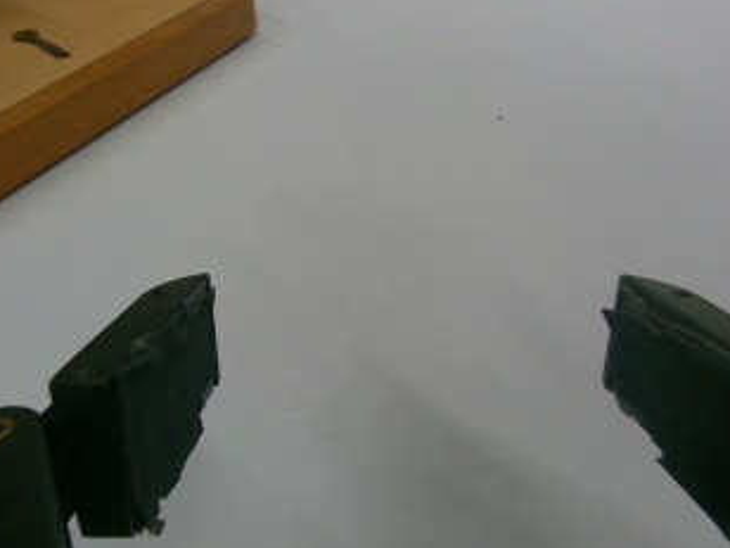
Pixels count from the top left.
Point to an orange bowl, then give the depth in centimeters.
Not in view.
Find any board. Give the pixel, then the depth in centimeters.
x=43, y=98, 17.2 centimeters
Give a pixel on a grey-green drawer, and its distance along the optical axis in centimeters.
Not visible.
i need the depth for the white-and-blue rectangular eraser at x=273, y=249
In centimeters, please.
Not in this picture.
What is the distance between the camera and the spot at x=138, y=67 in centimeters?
19.2 centimeters.
